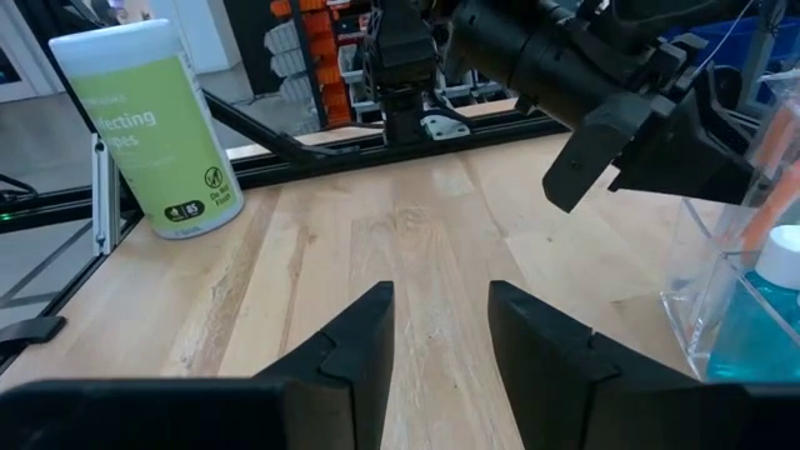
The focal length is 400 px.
Relative to my fingertips, how far to the side is the blue bottle in cm? Count left as positive. -> -15.8
For the hand to aim right at the blue bottle, up or down according to its camera? -> down
Is the white cap at (779,261) left or right of the gripper, and by how much in cm? Positive means left. -> -15.1
